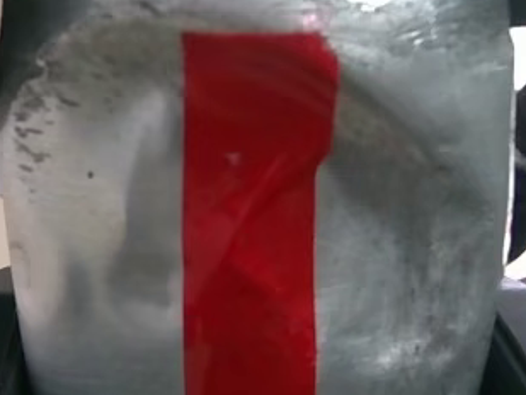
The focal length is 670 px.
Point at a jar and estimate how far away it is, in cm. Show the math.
Position in the image: (252, 286)
Endpoints: (7, 229), (504, 229)
Size in the image = 504 - 7 = 497 px
Real size ~ 4.6 cm
Depth = focal length * real size / size in the image = 670 * 4.6 / 497 = 6.2 cm
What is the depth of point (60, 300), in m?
0.06
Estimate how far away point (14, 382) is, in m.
0.07
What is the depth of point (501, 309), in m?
0.07
